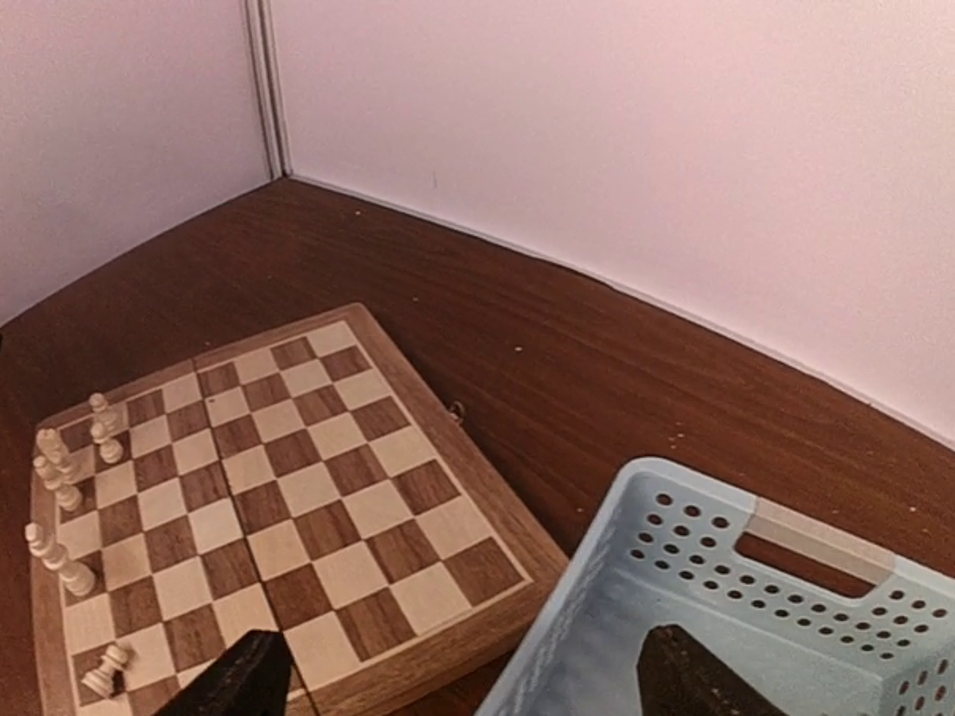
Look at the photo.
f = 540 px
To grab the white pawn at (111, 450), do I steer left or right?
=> Left.
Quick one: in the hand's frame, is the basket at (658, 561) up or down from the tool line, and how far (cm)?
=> 10.4 centimetres down.
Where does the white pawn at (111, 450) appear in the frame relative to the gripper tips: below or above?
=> Above.
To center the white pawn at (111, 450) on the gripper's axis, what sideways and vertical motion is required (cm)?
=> 22.8 centimetres to the left / 7.9 centimetres down.
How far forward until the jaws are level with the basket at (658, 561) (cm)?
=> 13.3 centimetres.
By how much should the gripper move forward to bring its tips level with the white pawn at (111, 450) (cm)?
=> 19.3 centimetres.
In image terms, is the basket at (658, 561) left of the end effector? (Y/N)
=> N.
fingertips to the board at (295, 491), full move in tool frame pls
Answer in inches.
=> 3.7 inches to the left / 3.6 inches down / 7.0 inches forward.
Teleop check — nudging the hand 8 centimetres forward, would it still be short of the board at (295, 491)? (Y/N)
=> Y.
